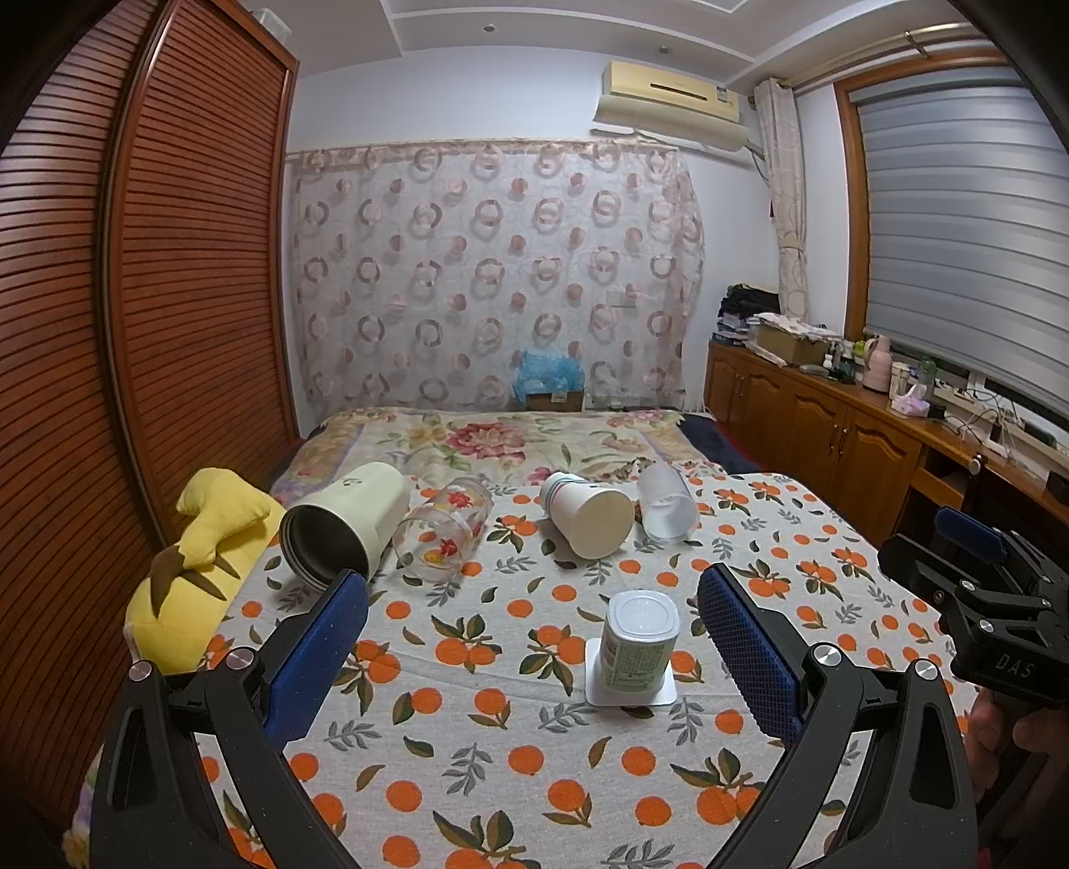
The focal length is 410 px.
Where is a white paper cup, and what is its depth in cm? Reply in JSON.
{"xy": [595, 517], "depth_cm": 36.5}
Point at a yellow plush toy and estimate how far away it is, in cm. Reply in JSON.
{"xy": [228, 538], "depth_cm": 48.8}
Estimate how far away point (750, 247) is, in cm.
203.1
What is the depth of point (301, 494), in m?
0.863
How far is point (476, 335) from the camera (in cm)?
213.8
